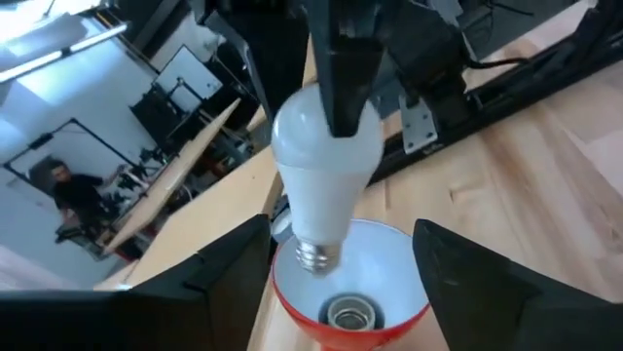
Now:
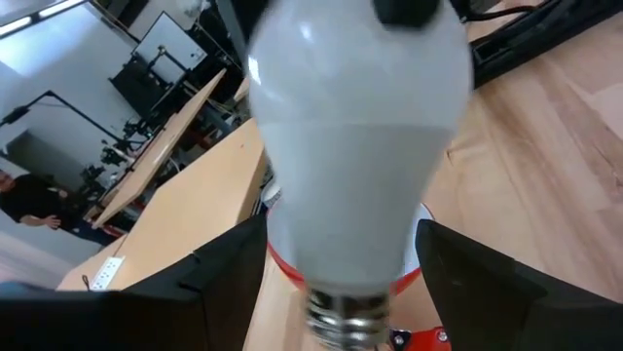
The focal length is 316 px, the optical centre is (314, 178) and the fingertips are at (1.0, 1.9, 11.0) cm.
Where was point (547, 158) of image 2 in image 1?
[544, 203]
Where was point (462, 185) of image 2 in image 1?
[466, 226]
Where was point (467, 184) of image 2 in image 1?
[471, 225]
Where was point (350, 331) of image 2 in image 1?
out of view
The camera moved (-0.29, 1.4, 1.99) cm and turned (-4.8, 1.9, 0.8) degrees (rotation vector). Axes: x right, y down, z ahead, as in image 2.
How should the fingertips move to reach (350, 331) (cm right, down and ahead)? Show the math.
Same point in image 1: out of view, so can't triangulate
Estimated depth ≈ 9.0 cm
Right of the camera = (x − centre x) × depth ÷ focal length = (350 − 314) × 9.0 ÷ 316 = 1.0 cm
Down from the camera = (y − centre y) × depth ÷ focal length = (331 − 178) × 9.0 ÷ 316 = 4.4 cm
Offset = (right, down, depth) − fingertips = (1.0, 4.4, 9.0) − (1.0, 1.9, 11.0) = (0.0, 2.5, -2.0) cm
If I closed now, would that point be between the fingertips? maybe
